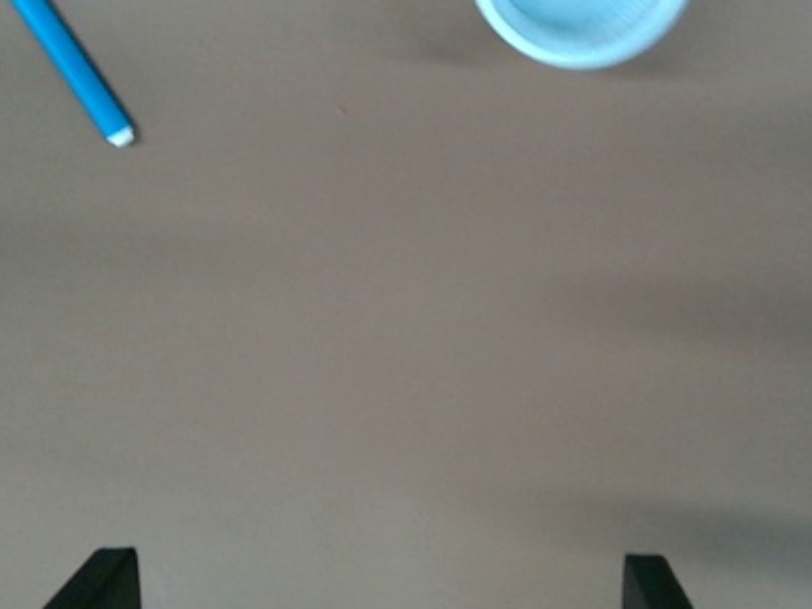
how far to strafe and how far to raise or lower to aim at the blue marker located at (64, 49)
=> Move 0.195m left and 0.149m up to align with the blue marker located at (64, 49).
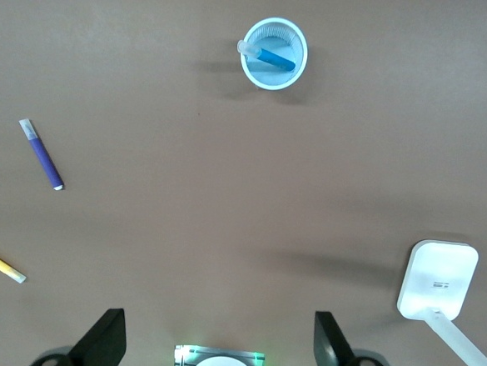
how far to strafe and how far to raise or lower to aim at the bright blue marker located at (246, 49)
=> Move 0.017m right and 0.229m up to align with the bright blue marker located at (246, 49).
